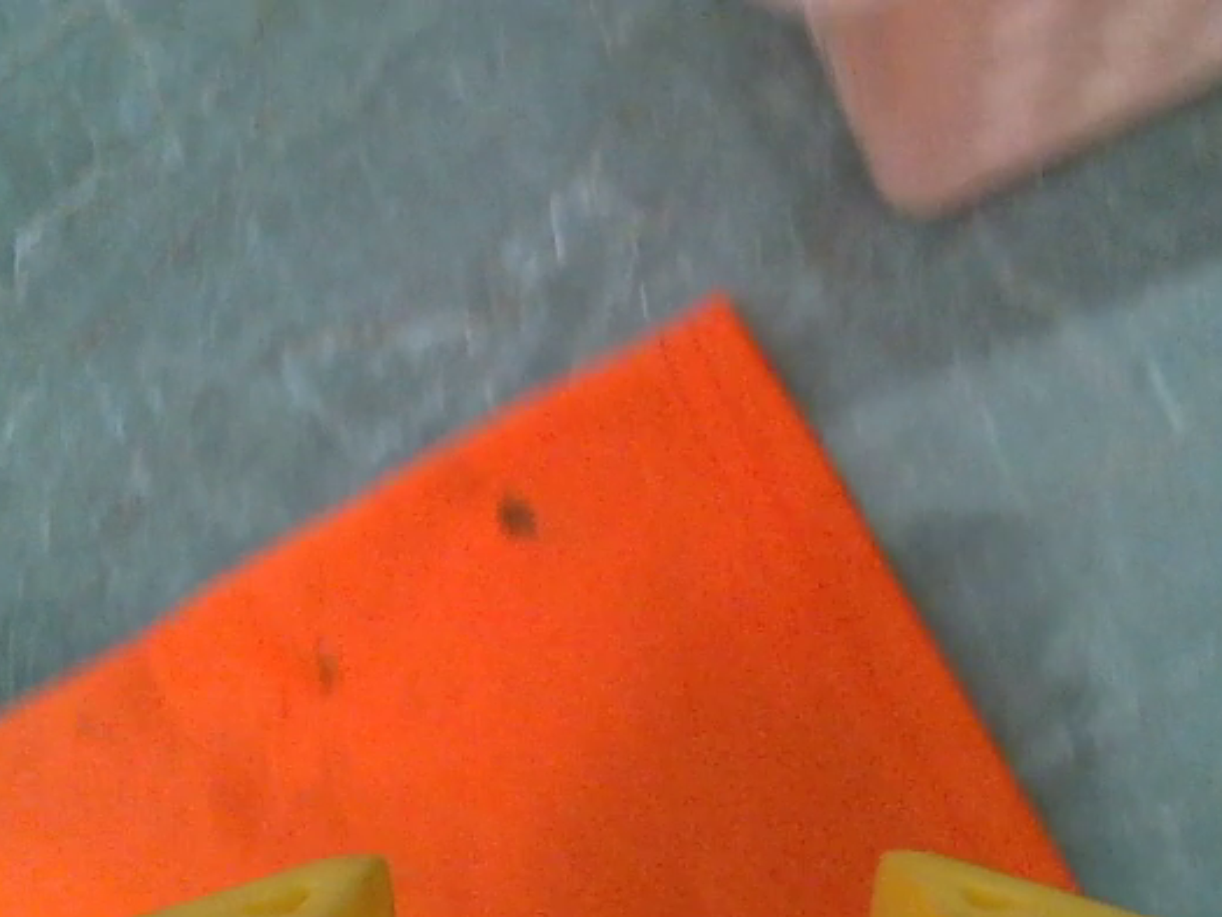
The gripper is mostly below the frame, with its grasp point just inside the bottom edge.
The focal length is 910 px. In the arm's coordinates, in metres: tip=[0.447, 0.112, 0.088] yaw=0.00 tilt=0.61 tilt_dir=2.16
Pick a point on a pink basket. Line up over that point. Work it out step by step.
Pink basket: at (1038, 80)
Spot straight below the gripper: (767, 776)
Gap right in the image ≈ 0.042 m
Gap up in the image ≈ 0.097 m
Image right, in the arm's axes = (cos(yaw), sin(yaw)) = (cos(0.00), sin(0.00)) = (1.000, 0.000)
Image up, in the arm's axes = (-sin(yaw), cos(yaw)) = (0.000, 1.000)
Move = gap right × image right + gap up × image up = 0.042 × (1.000, 0.000) + 0.097 × (0.000, 1.000) = (0.042, 0.097) m
New position = tip + move = (0.447, 0.112) + (0.042, 0.097) = (0.489, 0.209) m
Distance to move = √(0.042² + 0.097²) = 0.106 m
Lined up before moving (within 0.02 m)? 0.106 ≥ 0.02, so no
